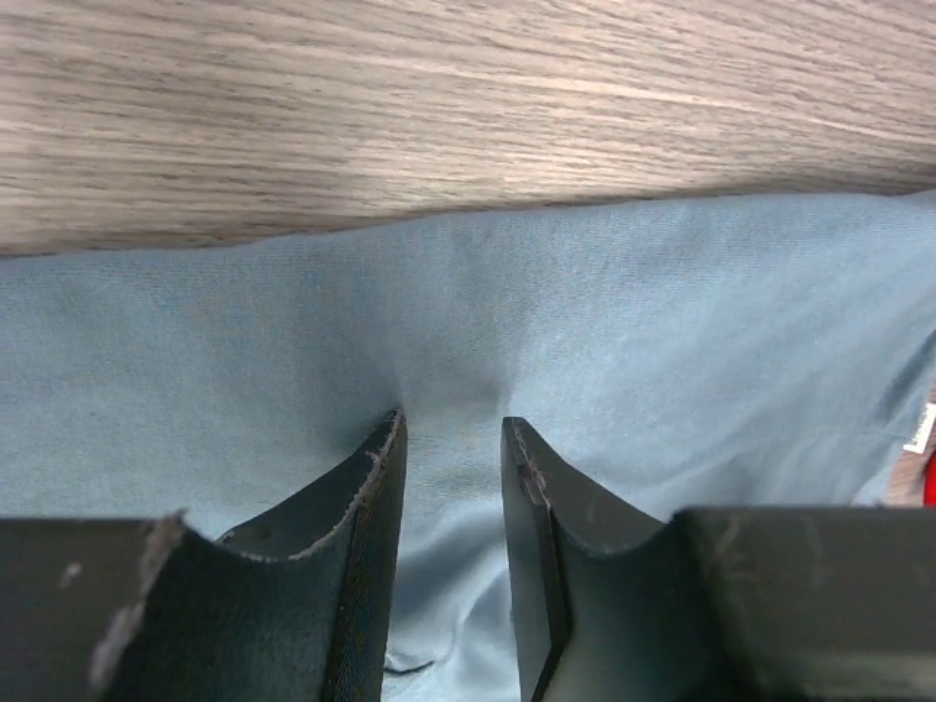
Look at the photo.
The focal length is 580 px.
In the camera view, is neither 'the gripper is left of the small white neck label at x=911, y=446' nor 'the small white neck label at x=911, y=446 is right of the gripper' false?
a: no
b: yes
b
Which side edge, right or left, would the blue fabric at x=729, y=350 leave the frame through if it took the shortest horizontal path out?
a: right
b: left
a
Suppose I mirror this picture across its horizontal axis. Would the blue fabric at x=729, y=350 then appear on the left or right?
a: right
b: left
a
